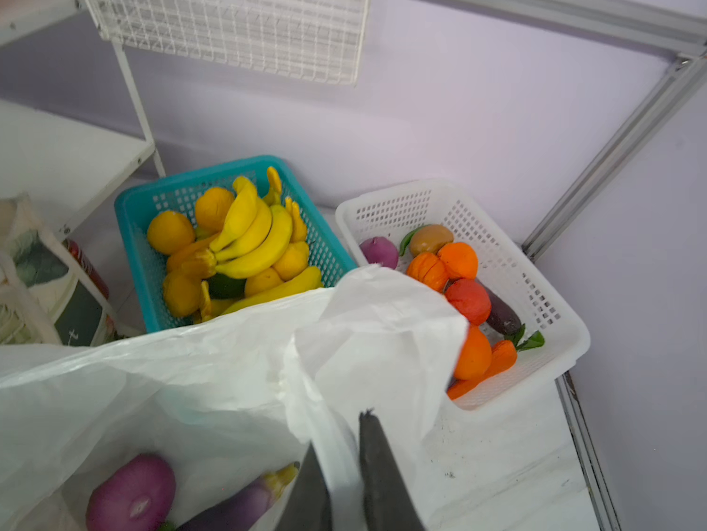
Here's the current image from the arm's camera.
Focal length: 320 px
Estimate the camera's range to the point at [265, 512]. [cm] 34.0 cm
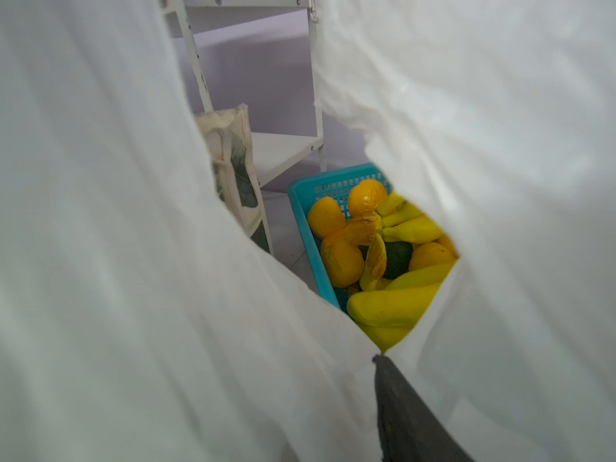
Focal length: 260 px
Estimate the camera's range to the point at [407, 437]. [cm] 6.8 cm
